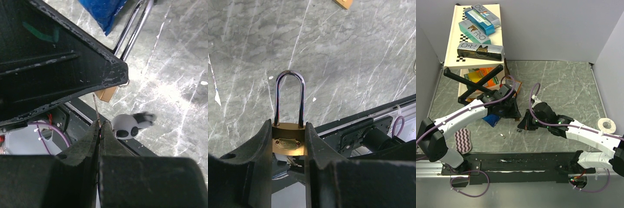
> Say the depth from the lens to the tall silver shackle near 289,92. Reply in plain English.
0.308 m, roughly.
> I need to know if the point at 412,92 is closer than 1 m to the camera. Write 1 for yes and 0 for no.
1
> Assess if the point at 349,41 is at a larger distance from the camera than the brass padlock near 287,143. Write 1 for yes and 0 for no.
1
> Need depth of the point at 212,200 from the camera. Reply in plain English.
Approximately 0.039 m.
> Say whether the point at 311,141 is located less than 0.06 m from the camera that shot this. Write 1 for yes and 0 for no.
0
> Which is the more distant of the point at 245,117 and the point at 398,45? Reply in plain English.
Probably the point at 398,45.
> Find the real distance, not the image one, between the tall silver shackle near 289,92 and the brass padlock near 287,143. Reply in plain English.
approx 0.173 m
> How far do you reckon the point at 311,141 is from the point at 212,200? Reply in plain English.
Somewhere around 0.063 m.
